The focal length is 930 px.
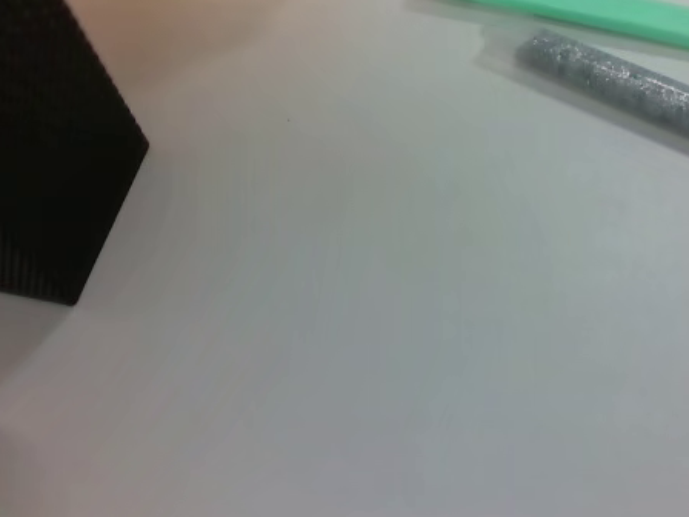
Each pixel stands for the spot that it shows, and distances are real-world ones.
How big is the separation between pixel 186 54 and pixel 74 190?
92mm

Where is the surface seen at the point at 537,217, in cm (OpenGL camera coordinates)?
(6.6, 1.4, -31.8)

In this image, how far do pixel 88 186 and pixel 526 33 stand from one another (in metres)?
0.174

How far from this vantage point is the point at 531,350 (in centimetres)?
29.5

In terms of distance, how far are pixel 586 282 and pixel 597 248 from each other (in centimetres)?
1.3

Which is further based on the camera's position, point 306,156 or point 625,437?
point 306,156

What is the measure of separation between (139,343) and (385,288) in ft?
0.278

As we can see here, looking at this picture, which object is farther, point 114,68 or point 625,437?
point 114,68

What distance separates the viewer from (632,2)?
0.346m

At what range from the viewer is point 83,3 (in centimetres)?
40.6

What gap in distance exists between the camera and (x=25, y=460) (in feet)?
1.004

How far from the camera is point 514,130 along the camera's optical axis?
0.338 meters

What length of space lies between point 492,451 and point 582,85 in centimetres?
13.8

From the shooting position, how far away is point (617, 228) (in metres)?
0.311

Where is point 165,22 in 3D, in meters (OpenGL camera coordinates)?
(-0.075, 0.099, -0.393)

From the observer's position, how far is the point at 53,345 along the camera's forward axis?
32.5cm

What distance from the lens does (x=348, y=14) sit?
379mm

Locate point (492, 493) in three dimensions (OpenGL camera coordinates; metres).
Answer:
(0.043, -0.069, -0.276)

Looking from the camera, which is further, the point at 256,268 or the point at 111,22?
the point at 111,22

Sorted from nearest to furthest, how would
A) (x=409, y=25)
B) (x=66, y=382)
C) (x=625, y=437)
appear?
(x=625, y=437)
(x=66, y=382)
(x=409, y=25)

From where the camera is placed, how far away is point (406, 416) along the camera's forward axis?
11.48 inches

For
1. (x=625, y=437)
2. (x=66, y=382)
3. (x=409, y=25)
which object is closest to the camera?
(x=625, y=437)
